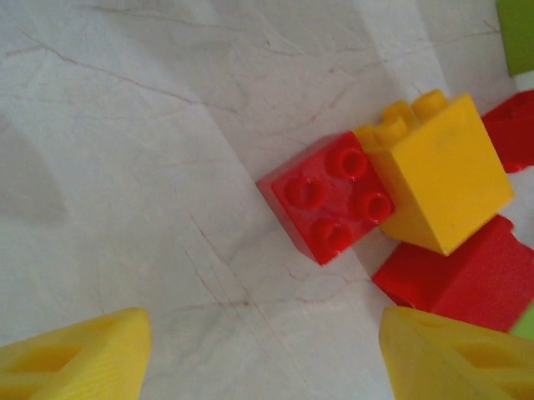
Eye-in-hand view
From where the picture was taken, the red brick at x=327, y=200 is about 100 mm away.
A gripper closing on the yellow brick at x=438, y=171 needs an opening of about 34 mm.
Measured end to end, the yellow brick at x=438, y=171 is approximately 50 mm.
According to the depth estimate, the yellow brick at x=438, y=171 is 96 mm from the camera.
